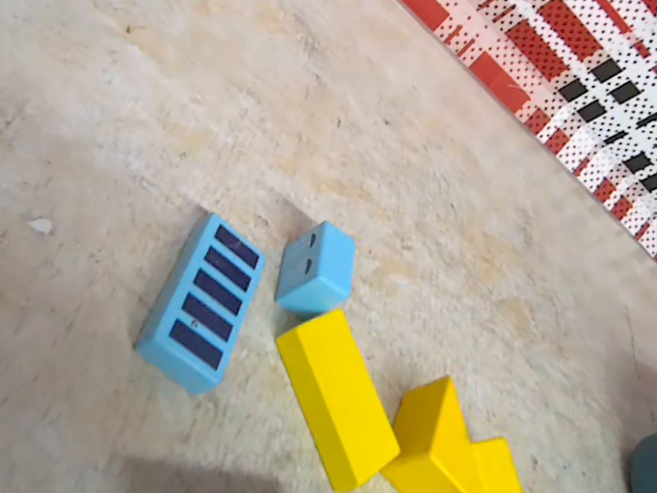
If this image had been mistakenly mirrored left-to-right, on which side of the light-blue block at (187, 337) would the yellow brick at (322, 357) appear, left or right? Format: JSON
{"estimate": "left"}

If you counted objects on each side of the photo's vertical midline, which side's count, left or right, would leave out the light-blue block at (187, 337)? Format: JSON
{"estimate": "right"}

